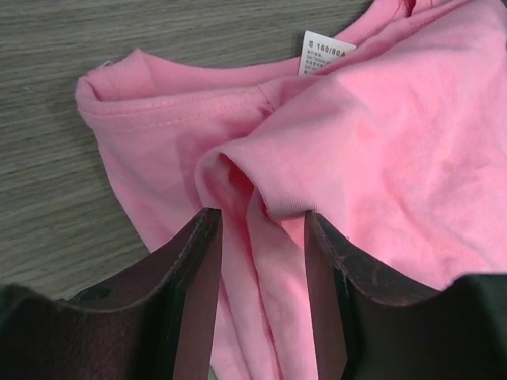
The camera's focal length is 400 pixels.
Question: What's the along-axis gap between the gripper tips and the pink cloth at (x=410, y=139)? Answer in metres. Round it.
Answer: 0.05 metres more.

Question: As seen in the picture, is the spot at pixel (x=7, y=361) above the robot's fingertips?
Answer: No.

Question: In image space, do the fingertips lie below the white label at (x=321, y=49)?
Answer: Yes.

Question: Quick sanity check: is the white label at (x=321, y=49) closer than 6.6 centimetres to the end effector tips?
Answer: No

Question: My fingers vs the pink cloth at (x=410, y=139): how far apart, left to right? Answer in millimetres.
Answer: I'd say 71 millimetres to the right.

